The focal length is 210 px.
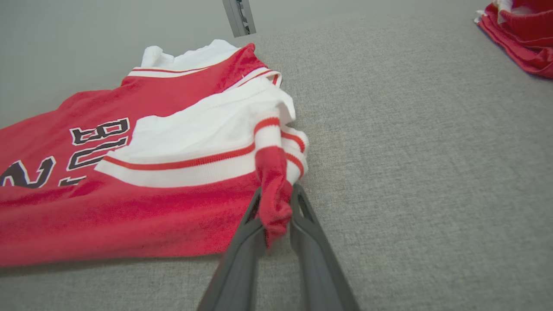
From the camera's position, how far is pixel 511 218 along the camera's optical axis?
95 millimetres

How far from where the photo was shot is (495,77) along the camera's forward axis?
0.515 feet

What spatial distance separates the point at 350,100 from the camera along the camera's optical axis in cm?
16.4

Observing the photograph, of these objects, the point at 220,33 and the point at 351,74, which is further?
the point at 220,33

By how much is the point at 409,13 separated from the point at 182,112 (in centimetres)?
31.1

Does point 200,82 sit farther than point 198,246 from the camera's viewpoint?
Yes

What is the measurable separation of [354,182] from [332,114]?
0.059m

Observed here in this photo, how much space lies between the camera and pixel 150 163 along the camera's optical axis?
5.10 inches

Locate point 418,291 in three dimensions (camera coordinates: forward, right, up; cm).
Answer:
(8.5, 5.9, -5.6)

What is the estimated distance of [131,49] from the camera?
1.899 ft

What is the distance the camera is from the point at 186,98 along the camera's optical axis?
0.629 feet

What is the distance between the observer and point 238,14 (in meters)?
0.553

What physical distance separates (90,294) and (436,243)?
0.181 m

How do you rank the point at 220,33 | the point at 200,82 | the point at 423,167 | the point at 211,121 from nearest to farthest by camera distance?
the point at 423,167 < the point at 211,121 < the point at 200,82 < the point at 220,33

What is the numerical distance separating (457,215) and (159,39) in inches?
27.94

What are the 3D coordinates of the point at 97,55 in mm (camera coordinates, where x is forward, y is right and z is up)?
(581, -501, 286)

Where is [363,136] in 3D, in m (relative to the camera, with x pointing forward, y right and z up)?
(0.139, 0.058, 0.013)

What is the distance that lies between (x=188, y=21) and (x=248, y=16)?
0.520ft

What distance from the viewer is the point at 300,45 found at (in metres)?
0.248

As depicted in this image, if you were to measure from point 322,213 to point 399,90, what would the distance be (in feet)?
0.392

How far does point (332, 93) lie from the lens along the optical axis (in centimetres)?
17.3

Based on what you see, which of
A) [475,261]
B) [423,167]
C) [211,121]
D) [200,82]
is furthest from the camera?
[200,82]

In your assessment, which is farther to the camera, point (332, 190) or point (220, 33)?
point (220, 33)
